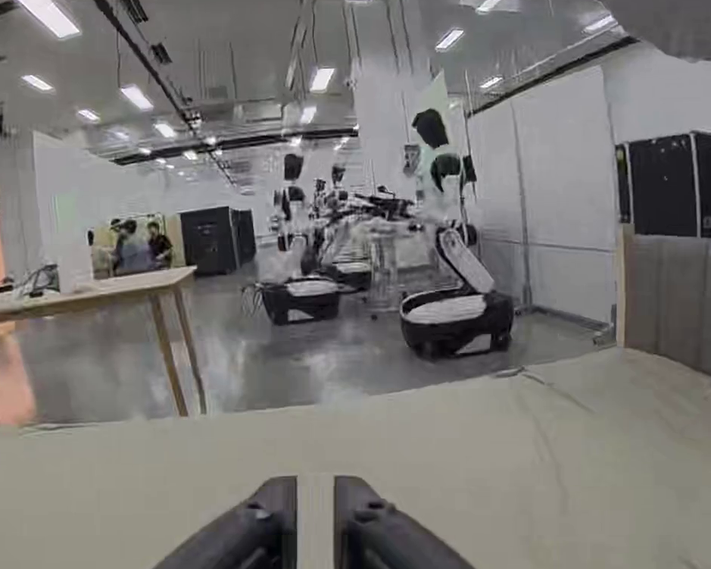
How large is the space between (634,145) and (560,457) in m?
4.38

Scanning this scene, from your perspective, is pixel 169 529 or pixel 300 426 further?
pixel 300 426

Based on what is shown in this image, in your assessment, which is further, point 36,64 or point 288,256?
point 36,64

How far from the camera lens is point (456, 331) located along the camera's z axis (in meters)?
2.55

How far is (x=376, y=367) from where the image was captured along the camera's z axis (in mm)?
2653

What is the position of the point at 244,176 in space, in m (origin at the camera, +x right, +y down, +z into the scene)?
(-2.205, -2.173, 8.262)

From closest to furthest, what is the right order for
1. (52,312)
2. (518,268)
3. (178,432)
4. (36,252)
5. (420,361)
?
(178,432) < (52,312) < (420,361) < (518,268) < (36,252)

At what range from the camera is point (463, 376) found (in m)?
2.34

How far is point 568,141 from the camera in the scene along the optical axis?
276.6 cm

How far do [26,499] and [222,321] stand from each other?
3.83 meters

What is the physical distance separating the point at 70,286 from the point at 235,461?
1.45 m

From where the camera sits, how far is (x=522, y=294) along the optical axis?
359.5 cm

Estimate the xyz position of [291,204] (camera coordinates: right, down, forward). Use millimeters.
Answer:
(-560, -719, 3762)

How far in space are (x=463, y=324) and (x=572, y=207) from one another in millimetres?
1252

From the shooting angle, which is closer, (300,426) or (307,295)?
(300,426)

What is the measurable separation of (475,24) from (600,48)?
8.370 feet

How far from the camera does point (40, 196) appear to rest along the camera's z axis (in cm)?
546.6

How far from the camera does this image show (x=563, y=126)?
2.77 m

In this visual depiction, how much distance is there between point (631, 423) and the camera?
0.77 m

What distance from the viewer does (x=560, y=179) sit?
9.573 ft

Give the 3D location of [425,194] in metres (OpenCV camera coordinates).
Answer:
(0.458, -0.586, 2.752)

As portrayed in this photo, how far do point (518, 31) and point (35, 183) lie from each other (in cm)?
966.5

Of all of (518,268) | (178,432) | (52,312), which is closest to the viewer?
(178,432)
